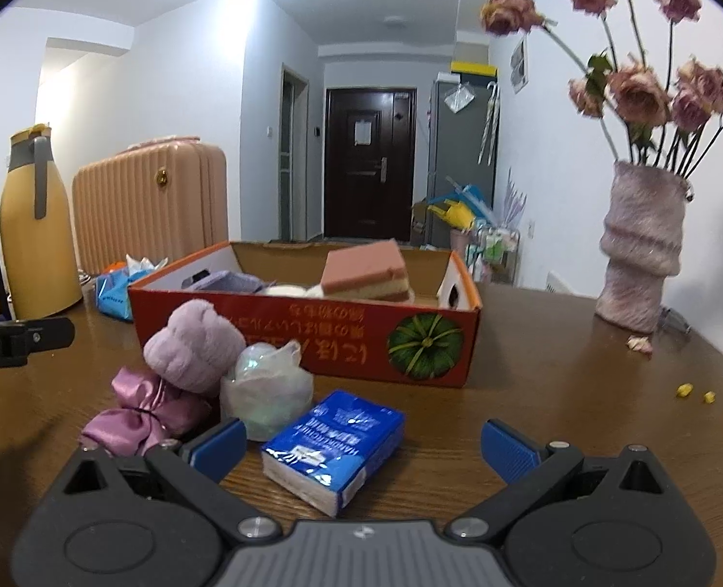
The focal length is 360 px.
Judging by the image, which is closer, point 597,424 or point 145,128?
point 597,424

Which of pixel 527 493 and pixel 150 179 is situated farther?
pixel 150 179

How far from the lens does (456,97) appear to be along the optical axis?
2.589 meters

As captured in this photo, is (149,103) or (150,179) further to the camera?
(149,103)

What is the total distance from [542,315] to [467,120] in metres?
2.702

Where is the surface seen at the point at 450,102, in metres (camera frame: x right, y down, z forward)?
(0.712, -1.594, 2.615)

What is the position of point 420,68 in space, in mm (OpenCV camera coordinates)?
(740, -2944, 3974)

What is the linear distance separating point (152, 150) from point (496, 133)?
9.146 ft

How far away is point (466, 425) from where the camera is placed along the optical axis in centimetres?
23.9

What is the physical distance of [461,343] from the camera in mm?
268

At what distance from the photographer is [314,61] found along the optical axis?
151.41 inches

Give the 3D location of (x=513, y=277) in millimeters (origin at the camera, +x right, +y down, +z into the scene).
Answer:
(873, -110, 1961)

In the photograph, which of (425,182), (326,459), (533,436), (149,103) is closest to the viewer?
(326,459)

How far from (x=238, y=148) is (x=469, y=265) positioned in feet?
6.324

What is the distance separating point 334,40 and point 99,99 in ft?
9.183

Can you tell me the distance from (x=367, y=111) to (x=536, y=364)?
15.500 ft

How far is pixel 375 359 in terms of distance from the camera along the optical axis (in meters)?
0.284

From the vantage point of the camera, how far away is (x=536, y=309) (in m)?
0.475

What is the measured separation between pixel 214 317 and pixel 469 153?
9.686 feet

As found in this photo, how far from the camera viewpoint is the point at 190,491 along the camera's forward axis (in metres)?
0.060

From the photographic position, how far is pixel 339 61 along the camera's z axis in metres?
4.115

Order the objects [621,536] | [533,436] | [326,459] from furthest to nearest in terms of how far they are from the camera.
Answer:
[533,436] > [326,459] > [621,536]

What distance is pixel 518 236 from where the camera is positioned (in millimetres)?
1882
